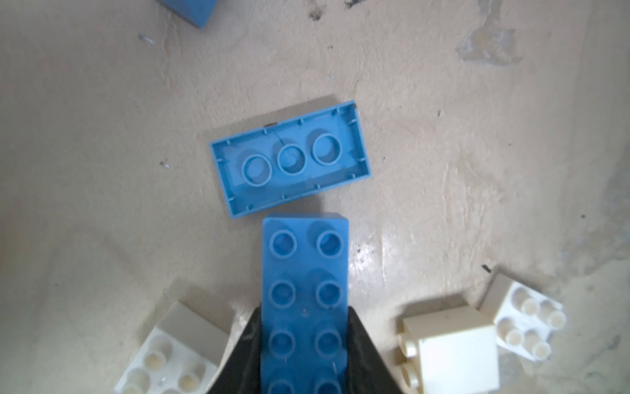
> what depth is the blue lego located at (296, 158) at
Around 0.099 meters.
